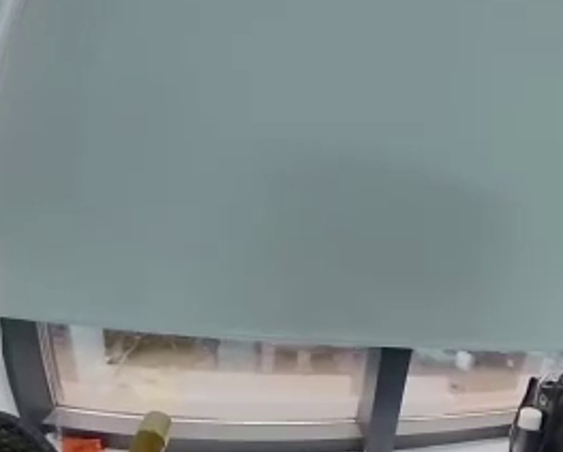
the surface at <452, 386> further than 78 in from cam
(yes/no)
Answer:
no
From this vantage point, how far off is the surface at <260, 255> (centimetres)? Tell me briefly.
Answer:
The camera is separated from the surface at <260, 255> by 61.7 cm.
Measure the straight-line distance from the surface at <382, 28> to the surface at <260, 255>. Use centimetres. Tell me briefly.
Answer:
The real-world distance between the surface at <382, 28> and the surface at <260, 255> is approximately 47.9 cm.
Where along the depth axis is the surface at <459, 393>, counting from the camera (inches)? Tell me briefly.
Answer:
The range from the camera to the surface at <459, 393> is 35.2 in.
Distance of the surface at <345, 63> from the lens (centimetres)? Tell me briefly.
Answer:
The estimated depth of the surface at <345, 63> from the camera is 59.1 cm.
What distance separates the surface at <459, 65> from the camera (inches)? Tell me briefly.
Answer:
Measured from the camera, the surface at <459, 65> is 22.8 in away.
